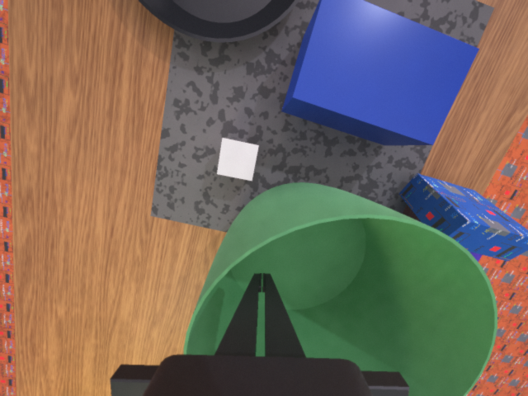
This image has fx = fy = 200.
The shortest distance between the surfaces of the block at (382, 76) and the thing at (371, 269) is 2 in.
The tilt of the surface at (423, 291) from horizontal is 89 deg.
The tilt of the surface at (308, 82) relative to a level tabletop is 0 deg.
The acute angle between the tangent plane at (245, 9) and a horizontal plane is 0 deg.
